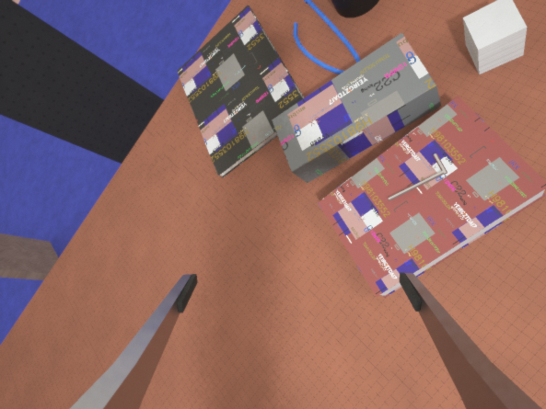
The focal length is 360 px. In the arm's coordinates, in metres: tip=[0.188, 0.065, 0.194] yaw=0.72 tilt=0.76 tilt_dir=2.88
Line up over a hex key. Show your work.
Hex key: pixel (424, 181)
Going straight down, the gripper lands at: (407, 298)
Offset right in the image ≈ 0.031 m
Offset up in the image ≈ 0.108 m
Image right, in the arm's axes = (cos(yaw), sin(yaw)) = (cos(0.72), sin(0.72)) = (0.752, 0.659)
Image up, in the arm's axes = (-sin(yaw), cos(yaw)) = (-0.659, 0.752)
Move = offset right * image right + offset up * image up = 0.031 * (0.752, 0.659) + 0.108 * (-0.659, 0.752) = (-0.048, 0.102) m
Target = tip + move = (0.188, 0.065) + (-0.048, 0.102) = (0.140, 0.167) m
Distance to move = sqrt((-0.048)^2 + 0.102^2) = 0.113 m
Lined up before the move (within 0.02 m)? 0.113 >= 0.02, so no
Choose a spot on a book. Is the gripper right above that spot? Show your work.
Book: pixel (433, 205)
Going straight down, the gripper lands at: (407, 298)
Offset right in the image ≈ 0.036 m
Offset up in the image ≈ 0.084 m
Image right, in the arm's axes = (cos(yaw), sin(yaw)) = (cos(0.72), sin(0.72)) = (0.752, 0.659)
Image up, in the arm's axes = (-sin(yaw), cos(yaw)) = (-0.659, 0.752)
Move = offset right * image right + offset up * image up = 0.036 * (0.752, 0.659) + 0.084 * (-0.659, 0.752) = (-0.028, 0.087) m
Target = tip + move = (0.188, 0.065) + (-0.028, 0.087) = (0.160, 0.152) m
Distance to move = sqrt((-0.028)^2 + 0.087^2) = 0.091 m
Lined up (within 0.02 m)? 0.091 >= 0.02, so no
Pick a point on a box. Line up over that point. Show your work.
Box: pixel (356, 109)
Going straight down, the gripper lands at: (407, 298)
Offset right in the image ≈ -0.028 m
Offset up in the image ≈ 0.199 m
Image right, in the arm's axes = (cos(yaw), sin(yaw)) = (cos(0.72), sin(0.72)) = (0.752, 0.659)
Image up, in the arm's axes = (-sin(yaw), cos(yaw)) = (-0.659, 0.752)
Move = offset right * image right + offset up * image up = -0.028 * (0.752, 0.659) + 0.199 * (-0.659, 0.752) = (-0.152, 0.131) m
Target = tip + move = (0.188, 0.065) + (-0.152, 0.131) = (0.036, 0.196) m
Distance to move = sqrt((-0.152)^2 + 0.131^2) = 0.201 m
Lined up before the move (within 0.02 m)? 0.201 >= 0.02, so no
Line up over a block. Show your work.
Block: pixel (494, 35)
Going straight down, the gripper lands at: (407, 298)
Offset right in the image ≈ 0.108 m
Offset up in the image ≈ 0.237 m
Image right, in the arm's axes = (cos(yaw), sin(yaw)) = (cos(0.72), sin(0.72)) = (0.752, 0.659)
Image up, in the arm's axes = (-sin(yaw), cos(yaw)) = (-0.659, 0.752)
Move = offset right * image right + offset up * image up = 0.108 * (0.752, 0.659) + 0.237 * (-0.659, 0.752) = (-0.075, 0.249) m
Target = tip + move = (0.188, 0.065) + (-0.075, 0.249) = (0.113, 0.314) m
Distance to move = sqrt((-0.075)^2 + 0.249^2) = 0.260 m
Lined up before the move (within 0.02 m)? 0.260 >= 0.02, so no
